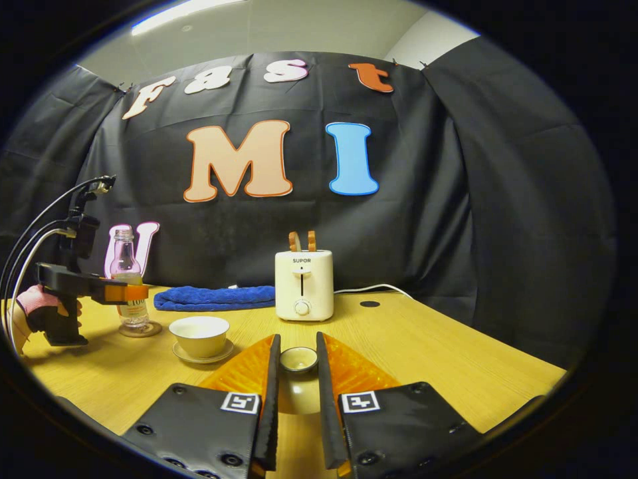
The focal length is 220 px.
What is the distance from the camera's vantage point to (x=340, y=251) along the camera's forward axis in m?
0.712

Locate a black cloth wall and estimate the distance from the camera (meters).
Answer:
(460, 219), 0.624 meters

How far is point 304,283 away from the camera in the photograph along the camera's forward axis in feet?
1.466

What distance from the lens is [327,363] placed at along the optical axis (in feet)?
0.314

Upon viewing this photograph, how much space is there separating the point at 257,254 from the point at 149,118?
102.5 cm

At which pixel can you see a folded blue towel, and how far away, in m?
(214,297), 0.514 m

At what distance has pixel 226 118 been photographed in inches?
27.34

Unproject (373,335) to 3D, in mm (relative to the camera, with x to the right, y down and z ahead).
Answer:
(106, 202, 353)

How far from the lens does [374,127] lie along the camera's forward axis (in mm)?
731

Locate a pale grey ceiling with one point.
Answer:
[287, 26]

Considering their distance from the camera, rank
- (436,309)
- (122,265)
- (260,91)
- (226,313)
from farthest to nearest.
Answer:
(260,91) > (436,309) > (226,313) > (122,265)

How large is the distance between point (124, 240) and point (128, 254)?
0.031m

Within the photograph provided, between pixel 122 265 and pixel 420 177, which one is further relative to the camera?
pixel 420 177

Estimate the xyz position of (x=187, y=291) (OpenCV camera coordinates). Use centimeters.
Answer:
(-38.1, 17.2, 51.9)

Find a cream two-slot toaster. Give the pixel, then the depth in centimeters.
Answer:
[304, 285], 44.7 centimeters

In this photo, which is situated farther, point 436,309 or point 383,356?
point 436,309

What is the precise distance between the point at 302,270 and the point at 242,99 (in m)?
0.888

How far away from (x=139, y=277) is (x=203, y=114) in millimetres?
827

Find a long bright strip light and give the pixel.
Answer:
[184, 13]

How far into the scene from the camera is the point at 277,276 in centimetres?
47.3

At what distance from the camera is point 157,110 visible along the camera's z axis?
66.6 cm

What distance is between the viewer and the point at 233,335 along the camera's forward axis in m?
0.352

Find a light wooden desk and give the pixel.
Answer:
(460, 372)
